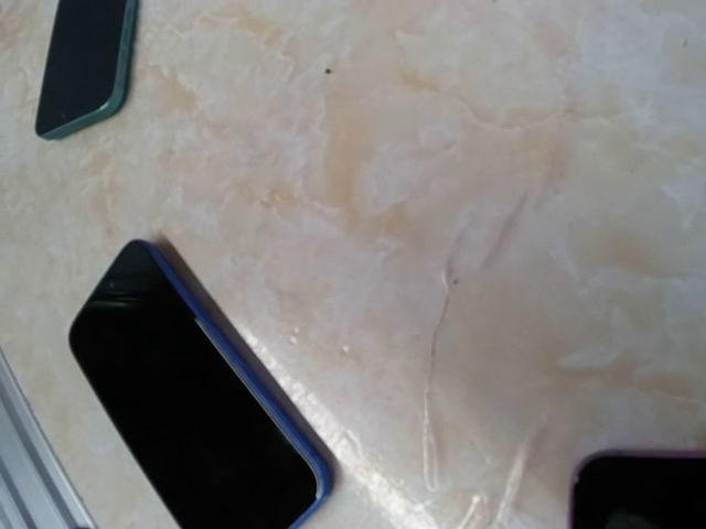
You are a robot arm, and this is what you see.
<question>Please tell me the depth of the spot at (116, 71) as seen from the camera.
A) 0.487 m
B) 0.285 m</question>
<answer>B)</answer>
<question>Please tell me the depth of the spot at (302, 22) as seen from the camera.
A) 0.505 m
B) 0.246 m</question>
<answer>B)</answer>
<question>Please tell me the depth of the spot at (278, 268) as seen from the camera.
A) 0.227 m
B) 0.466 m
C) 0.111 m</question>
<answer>A)</answer>
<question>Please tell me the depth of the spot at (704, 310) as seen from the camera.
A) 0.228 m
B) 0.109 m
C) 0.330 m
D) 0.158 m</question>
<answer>D)</answer>
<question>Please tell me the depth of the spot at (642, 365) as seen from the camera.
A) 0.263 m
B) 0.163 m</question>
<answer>B)</answer>
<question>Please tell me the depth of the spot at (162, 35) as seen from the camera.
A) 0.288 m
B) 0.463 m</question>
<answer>A)</answer>
